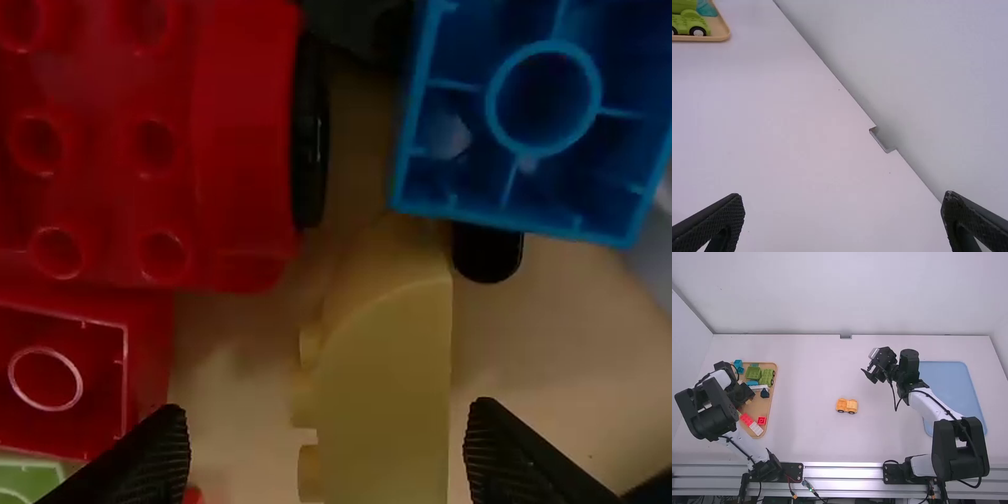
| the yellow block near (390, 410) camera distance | 77mm |
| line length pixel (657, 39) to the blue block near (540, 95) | 16mm |
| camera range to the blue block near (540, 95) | 70mm |
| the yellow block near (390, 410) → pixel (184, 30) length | 62mm |
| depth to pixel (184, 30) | 63mm |
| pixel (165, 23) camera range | 63mm |
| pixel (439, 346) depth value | 73mm |
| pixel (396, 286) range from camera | 70mm |
